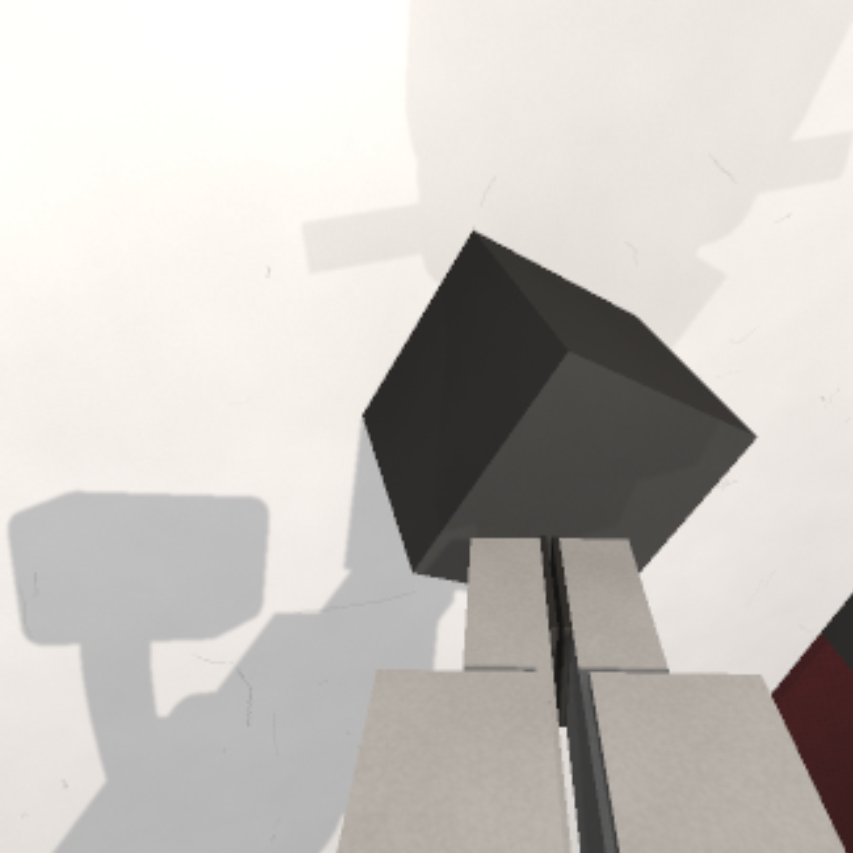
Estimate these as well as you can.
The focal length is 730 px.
How should I move — left/right, up/down — so the gripper aims at pixel (770, 681)?
Options: 4.8 inches right, 6.7 inches up | 4.8 inches left, 6.7 inches up | 4.8 inches right, 6.7 inches down | 4.8 inches left, 6.7 inches down
-> 4.8 inches right, 6.7 inches down
Does pixel (17, 30) lie on the left-hand or right-hand side of the gripper?
Options: right | left
-> left
The cube seen at (539, 418): lateral and vertical shift needed to align the TCP?
Options: 0.1 inches left, 1.1 inches up | 0.1 inches left, 1.1 inches down
-> 0.1 inches left, 1.1 inches up
What is the vertical displacement of pixel (17, 30) from the gripper axis in the tool frame?
Options: 3.6 inches down | 3.6 inches up
-> 3.6 inches up
